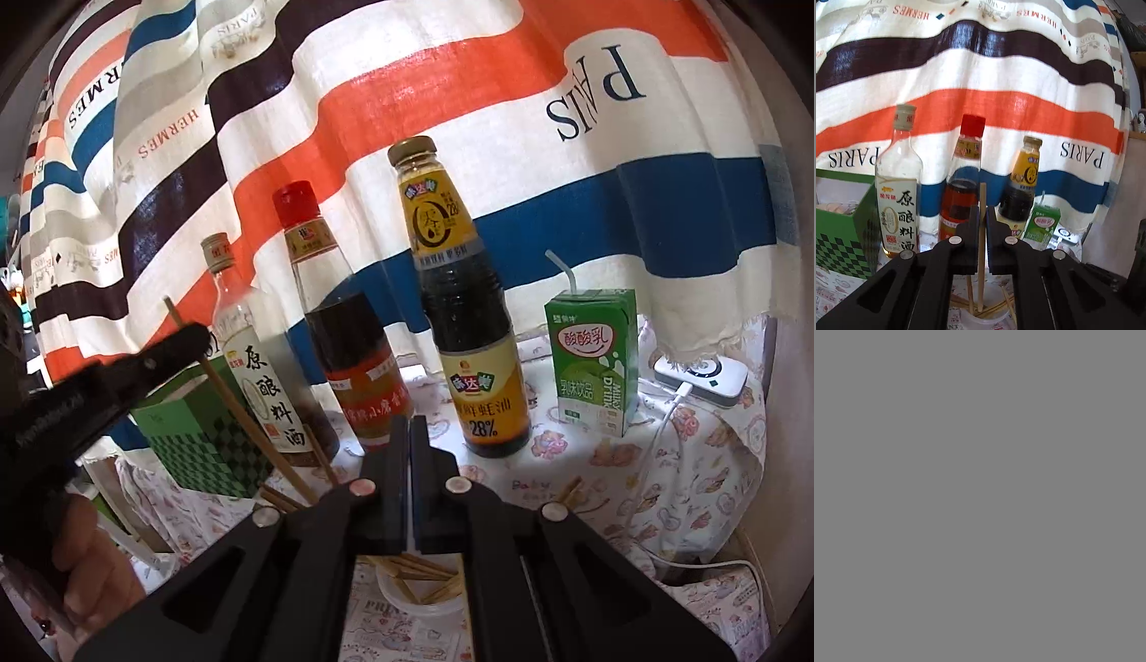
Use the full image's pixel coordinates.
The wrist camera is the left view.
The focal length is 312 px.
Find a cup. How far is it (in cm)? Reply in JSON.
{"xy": [421, 602], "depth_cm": 17.1}
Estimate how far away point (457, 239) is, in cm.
18.3
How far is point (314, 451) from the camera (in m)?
0.289
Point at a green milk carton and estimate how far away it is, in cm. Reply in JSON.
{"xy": [592, 357], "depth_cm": 19.5}
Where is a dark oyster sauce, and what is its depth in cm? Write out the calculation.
Location: (457, 316)
Endpoints: (421, 308), (499, 283)
Apparent size = √((499 − 421)² + (308 − 283)²) = 82 px
True size ≈ 5.6 cm
Depth = focal length × true size ÷ apparent size = 312 × 5.6 ÷ 82 = 21.3 cm
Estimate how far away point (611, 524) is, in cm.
21.7
